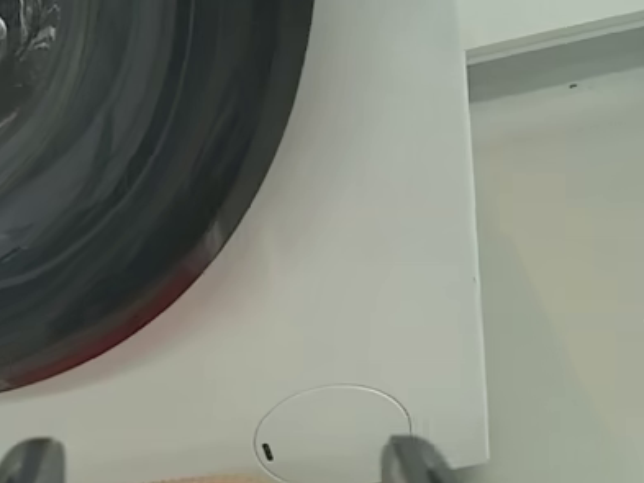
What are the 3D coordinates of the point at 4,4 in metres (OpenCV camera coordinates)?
(-0.165, -0.121, 0.445)

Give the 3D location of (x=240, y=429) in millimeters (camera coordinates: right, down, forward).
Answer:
(-56, 127, 542)

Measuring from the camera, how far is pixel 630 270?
80.4 cm

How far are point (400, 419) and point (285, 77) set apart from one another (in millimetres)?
255

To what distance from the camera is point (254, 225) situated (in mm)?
466

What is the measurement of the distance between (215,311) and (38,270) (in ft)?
0.354

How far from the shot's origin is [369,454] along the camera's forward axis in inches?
22.37

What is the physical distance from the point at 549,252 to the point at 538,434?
0.260 m

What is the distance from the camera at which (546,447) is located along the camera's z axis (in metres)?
0.629

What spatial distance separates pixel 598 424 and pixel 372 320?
24.7cm

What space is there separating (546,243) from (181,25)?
565 millimetres

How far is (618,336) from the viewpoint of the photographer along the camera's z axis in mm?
724

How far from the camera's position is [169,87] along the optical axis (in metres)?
0.412

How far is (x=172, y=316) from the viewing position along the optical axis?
489mm

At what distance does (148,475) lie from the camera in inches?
21.75

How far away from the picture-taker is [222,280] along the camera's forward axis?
18.93 inches

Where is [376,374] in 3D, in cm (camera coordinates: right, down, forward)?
(3.6, 8.6, 53.3)

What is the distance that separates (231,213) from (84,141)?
8.3cm
